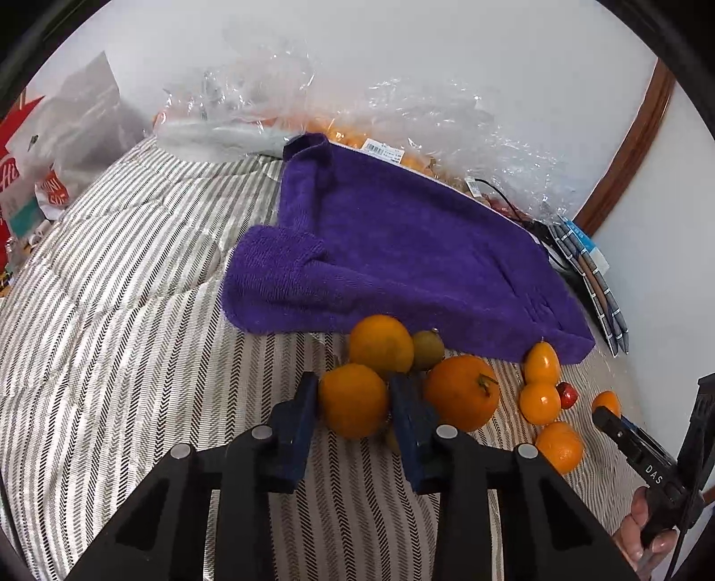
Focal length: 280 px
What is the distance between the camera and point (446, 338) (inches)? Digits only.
7

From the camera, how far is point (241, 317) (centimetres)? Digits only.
12

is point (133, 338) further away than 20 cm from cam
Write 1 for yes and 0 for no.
0

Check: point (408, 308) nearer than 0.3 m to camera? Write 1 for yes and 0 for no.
1

